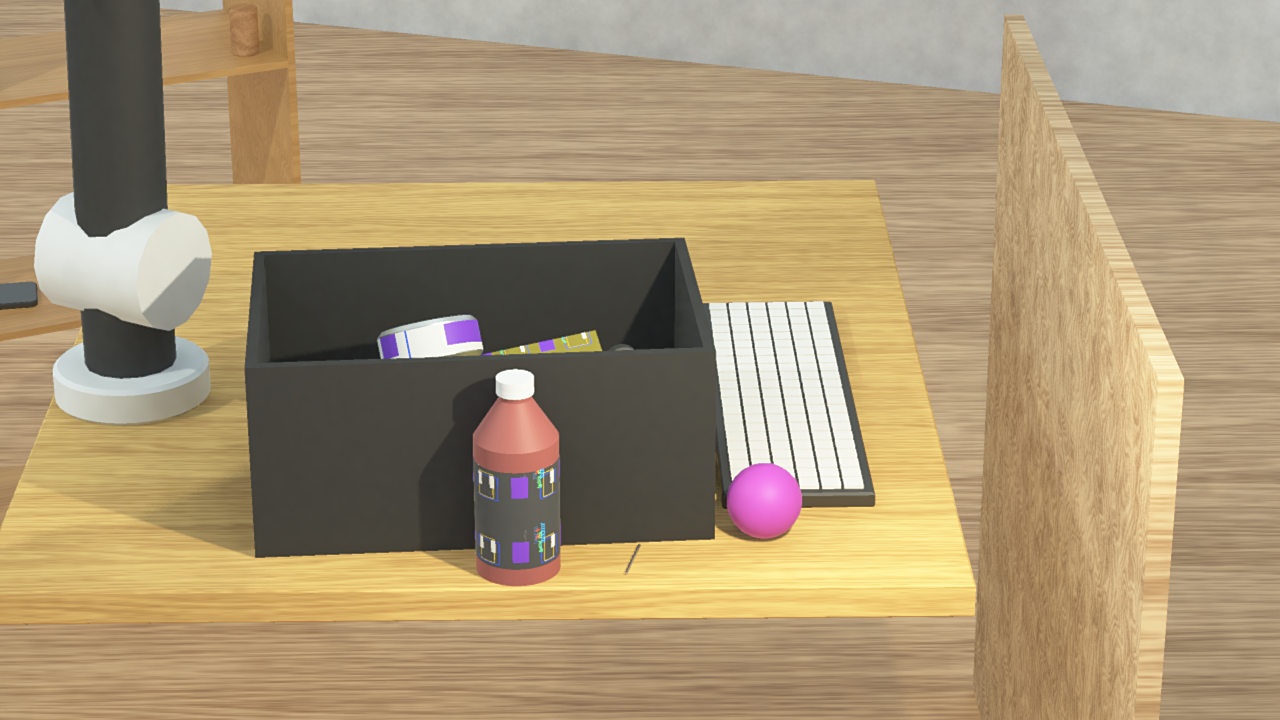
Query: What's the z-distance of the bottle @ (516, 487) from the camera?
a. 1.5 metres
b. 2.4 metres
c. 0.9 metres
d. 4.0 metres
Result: b
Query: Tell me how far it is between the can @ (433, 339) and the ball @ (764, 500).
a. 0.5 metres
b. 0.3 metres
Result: b
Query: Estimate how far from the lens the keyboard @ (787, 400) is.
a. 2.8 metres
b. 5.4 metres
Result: a
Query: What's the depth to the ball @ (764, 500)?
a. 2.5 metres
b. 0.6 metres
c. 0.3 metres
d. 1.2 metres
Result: a
